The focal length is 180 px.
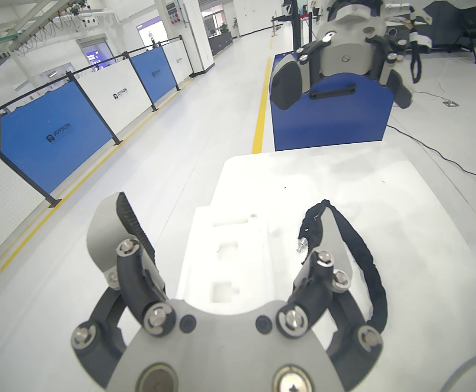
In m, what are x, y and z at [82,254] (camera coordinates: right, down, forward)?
(-1.216, 0.460, 1.431)

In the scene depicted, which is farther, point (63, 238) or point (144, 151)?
point (144, 151)

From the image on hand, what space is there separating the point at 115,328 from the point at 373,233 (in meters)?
0.48

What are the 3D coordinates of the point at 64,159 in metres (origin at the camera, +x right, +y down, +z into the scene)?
(-2.260, -0.551, 2.338)

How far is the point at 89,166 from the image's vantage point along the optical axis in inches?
109.63

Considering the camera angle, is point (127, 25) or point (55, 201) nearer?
point (55, 201)

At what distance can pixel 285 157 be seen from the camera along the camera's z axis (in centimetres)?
65.7

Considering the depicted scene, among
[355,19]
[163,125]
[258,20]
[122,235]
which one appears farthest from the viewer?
[258,20]

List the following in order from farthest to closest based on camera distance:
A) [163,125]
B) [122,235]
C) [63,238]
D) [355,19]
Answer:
[163,125] → [63,238] → [355,19] → [122,235]

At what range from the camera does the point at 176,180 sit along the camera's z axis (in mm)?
1849

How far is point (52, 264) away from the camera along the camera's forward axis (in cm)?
145.2

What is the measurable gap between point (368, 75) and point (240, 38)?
8.10 meters

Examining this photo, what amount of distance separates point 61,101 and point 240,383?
3.47m

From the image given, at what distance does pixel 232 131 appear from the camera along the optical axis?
2294 mm

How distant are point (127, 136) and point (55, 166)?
137.3 centimetres

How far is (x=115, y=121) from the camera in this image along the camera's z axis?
3101 millimetres

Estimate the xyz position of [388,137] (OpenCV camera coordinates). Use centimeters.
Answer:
(142.4, -54.3, 148.9)

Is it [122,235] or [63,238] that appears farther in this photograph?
[63,238]

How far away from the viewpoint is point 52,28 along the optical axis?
3.79 metres

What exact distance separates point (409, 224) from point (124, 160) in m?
2.96

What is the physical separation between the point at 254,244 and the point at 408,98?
0.34 metres

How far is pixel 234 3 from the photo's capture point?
5206 mm

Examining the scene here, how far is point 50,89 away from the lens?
2324 millimetres
